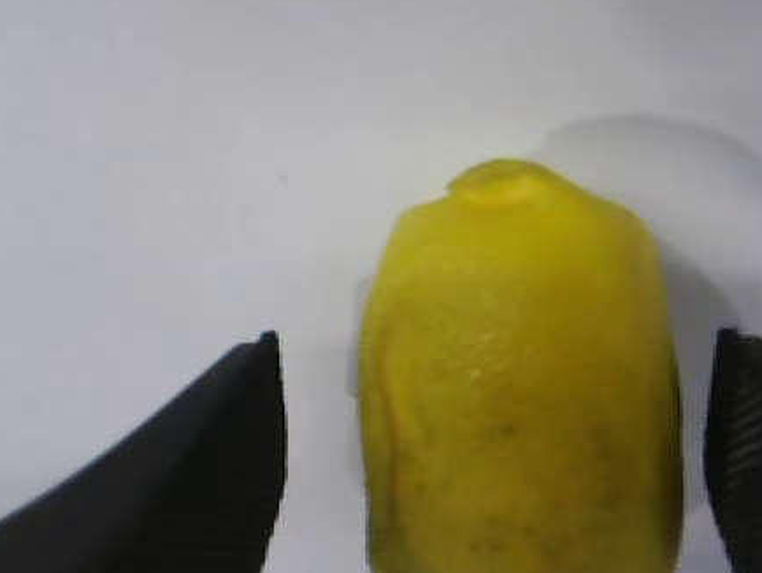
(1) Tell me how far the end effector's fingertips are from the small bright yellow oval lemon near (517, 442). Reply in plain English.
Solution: The distance separating the small bright yellow oval lemon near (517, 442) from the fingertips is 1.0 inches.
